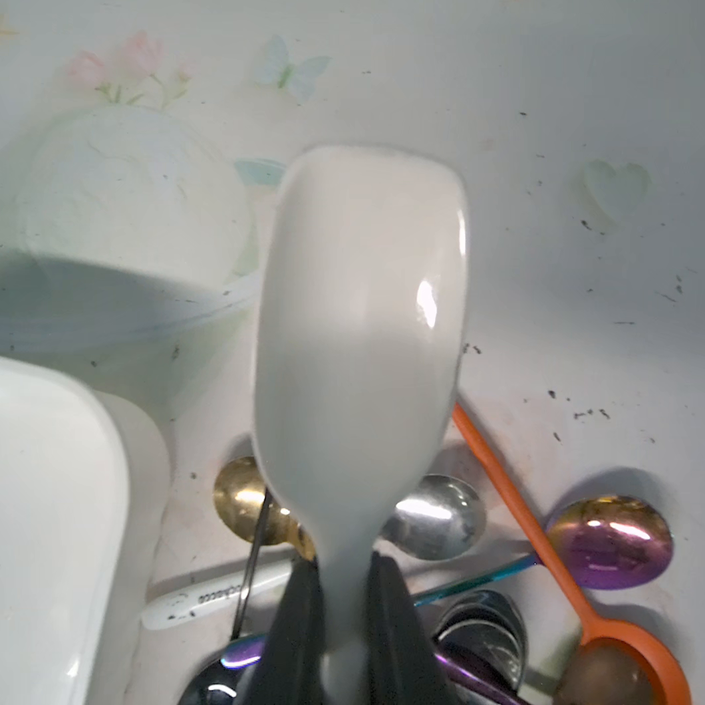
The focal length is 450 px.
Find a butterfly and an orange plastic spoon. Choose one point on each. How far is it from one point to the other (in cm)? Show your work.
Butterfly: at (277, 71), depth ≈ 27.9 cm
Orange plastic spoon: at (628, 636), depth ≈ 20.3 cm
Difference in the image plane ≈ 32.5 cm
Depth difference = 27.9 − 20.3 = 7.6 cm
Straight-line distance = √(difference in the image plane² + depth difference²) = √(32.5² + 7.6²) = 33.4 cm
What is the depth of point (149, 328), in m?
0.257
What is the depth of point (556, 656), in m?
0.213
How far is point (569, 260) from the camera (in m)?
0.245
